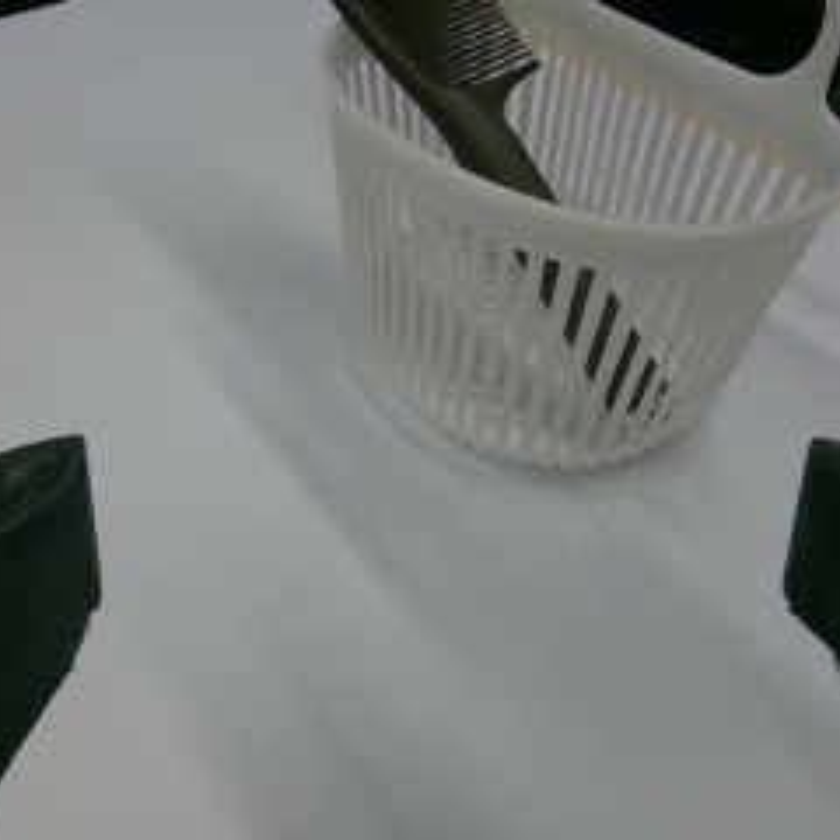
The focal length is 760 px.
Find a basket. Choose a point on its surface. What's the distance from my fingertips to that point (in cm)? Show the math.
Where the fingertips would meet: at (436, 463), depth: about 11.2 cm
Basket: at (694, 152), depth: about 21.5 cm
Ahead = object depth - fingertip depth = 21.5 - 11.2 = 10.3 cm
Right of the fingertips: about 8.2 cm
Down from the fingertips: about -8.2 cm
Straight-line distance = sqrt(ahead^2 + right^2 + down^2) = sqrt(10.3^2 + 8.2^2 + (-8.2)^2) = 15.5 cm
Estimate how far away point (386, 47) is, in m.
0.215
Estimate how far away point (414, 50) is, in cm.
21.8
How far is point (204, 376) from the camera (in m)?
0.258
